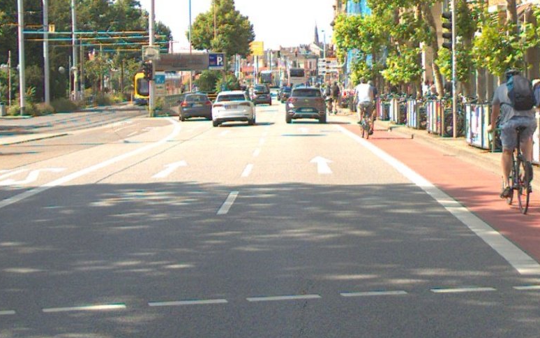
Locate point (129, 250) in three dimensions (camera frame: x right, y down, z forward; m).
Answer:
(-1.31, 0.72, 10.70)

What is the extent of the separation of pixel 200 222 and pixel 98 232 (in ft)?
4.08

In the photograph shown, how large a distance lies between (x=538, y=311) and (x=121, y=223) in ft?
20.7

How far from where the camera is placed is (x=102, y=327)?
23.6ft

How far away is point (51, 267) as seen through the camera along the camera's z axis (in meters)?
9.82

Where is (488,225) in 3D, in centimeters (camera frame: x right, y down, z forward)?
(237, 59, 1219)

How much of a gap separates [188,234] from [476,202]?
172 inches

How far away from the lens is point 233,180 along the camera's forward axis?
1851cm

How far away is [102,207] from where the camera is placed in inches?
587

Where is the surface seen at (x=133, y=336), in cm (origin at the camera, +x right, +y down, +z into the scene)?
(-83, 96, 699)

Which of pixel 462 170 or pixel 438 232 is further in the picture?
pixel 462 170

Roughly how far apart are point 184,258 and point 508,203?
5757 millimetres

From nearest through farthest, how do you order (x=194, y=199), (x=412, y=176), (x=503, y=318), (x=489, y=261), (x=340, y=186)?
(x=503, y=318) → (x=489, y=261) → (x=194, y=199) → (x=340, y=186) → (x=412, y=176)

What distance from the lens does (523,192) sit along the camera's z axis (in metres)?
15.7

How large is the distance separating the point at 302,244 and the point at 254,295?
2619 mm

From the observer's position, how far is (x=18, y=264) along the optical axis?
994 centimetres

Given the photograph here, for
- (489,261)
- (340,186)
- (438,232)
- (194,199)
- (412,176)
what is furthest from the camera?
(412,176)

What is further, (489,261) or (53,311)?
(489,261)

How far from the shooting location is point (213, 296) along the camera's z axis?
8.23 m

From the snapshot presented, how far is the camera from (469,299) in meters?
8.04

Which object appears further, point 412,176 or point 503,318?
point 412,176

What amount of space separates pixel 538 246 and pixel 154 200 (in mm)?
6370

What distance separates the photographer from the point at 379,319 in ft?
24.1
